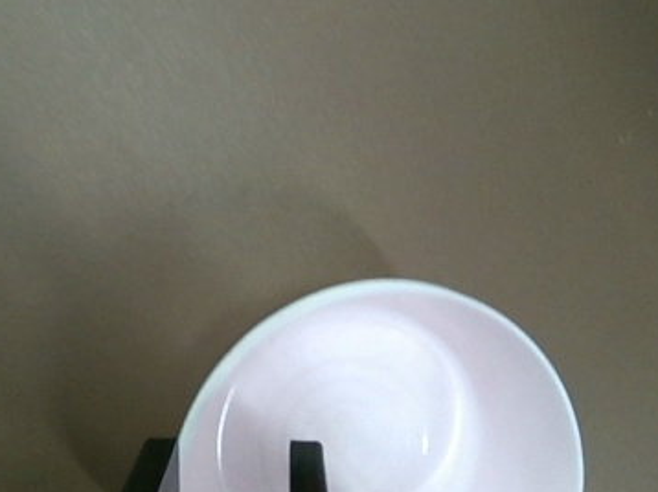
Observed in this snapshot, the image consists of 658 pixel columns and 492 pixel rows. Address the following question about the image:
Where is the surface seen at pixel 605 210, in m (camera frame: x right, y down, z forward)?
(0.101, -0.013, 0.267)

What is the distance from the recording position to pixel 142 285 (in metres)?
0.225

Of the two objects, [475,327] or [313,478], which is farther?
[475,327]

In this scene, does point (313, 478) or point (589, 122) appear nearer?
point (313, 478)

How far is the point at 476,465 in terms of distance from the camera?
0.752ft

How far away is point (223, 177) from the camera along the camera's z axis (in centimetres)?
22.8

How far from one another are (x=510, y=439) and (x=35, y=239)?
15.7cm

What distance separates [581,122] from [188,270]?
0.490 ft

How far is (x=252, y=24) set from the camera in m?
0.226

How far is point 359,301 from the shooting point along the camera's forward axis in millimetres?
222

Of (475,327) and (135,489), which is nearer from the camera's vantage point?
(135,489)

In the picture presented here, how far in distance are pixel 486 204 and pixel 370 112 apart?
5.3 cm

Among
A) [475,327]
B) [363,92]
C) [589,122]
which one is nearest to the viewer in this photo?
[475,327]

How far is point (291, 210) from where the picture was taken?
0.235m

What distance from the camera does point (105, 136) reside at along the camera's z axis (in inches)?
8.54

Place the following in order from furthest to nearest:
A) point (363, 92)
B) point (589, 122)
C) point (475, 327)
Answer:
point (589, 122), point (363, 92), point (475, 327)

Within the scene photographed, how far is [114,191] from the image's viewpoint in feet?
0.720

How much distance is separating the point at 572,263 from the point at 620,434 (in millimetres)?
69

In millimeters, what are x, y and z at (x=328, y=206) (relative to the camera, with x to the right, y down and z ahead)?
(-1, -13, 239)

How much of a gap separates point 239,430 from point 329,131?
0.100m

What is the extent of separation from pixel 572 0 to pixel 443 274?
0.108 metres

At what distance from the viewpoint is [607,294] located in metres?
0.271

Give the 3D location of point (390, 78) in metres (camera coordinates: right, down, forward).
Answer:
(0.020, -0.057, 0.240)
